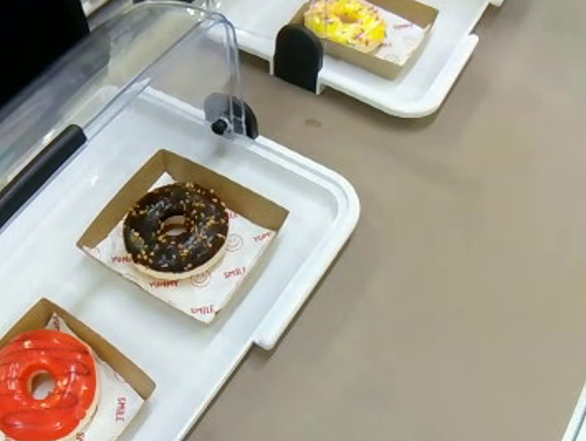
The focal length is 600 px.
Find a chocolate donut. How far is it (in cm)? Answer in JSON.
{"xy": [176, 231], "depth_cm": 51.6}
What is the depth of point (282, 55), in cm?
60.8
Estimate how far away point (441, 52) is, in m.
0.641
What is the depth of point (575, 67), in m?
0.645
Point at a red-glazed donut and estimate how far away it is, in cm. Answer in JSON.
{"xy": [32, 420], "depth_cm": 43.8}
